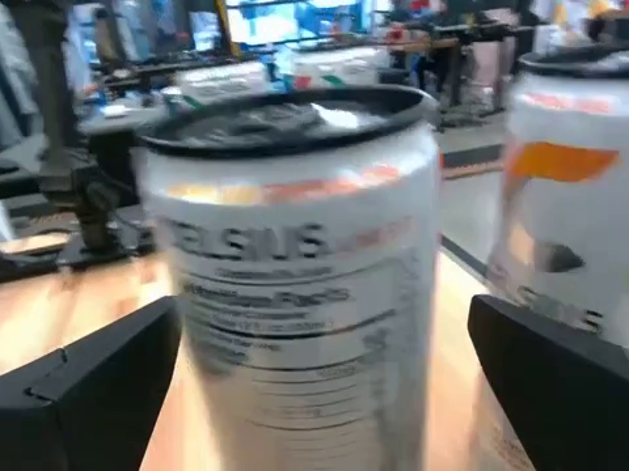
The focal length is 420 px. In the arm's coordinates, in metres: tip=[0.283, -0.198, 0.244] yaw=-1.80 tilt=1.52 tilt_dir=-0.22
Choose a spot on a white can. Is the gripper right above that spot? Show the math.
White can: at (216, 83)
Going straight down, the gripper lands: below the picture
Offset right in the picture: about -0.049 m
Offset up in the picture: about 0.168 m
Picture right, in the arm's axes = (cos(yaw), sin(yaw)) = (cos(-1.80), sin(-1.80)) = (-0.227, -0.974)
Picture up, in the arm's axes = (-sin(yaw), cos(yaw)) = (0.974, -0.227)
Move = offset right * picture right + offset up * picture up = -0.049 * (-0.227, -0.974) + 0.168 * (0.974, -0.227) = (0.175, 0.010) m
Target = tip + move = (0.283, -0.198) + (0.175, 0.010) = (0.458, -0.188) m
Length of the move = sqrt(0.175^2 + 0.010^2) = 0.175 m
Lined up (within 0.02 m)? 0.175 >= 0.02, so no
